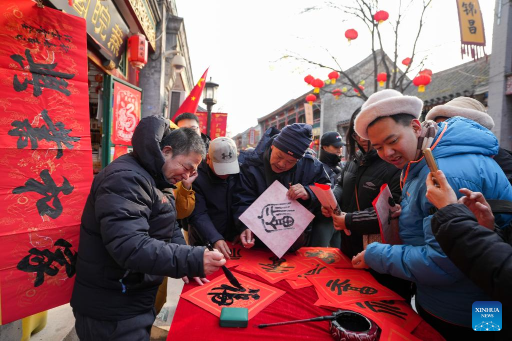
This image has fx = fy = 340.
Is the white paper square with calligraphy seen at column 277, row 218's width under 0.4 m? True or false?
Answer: True
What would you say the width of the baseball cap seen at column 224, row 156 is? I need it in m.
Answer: Around 0.15 m
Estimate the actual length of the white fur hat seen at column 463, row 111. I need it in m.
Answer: Around 0.32 m
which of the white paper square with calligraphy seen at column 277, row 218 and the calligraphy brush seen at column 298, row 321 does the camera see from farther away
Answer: The white paper square with calligraphy
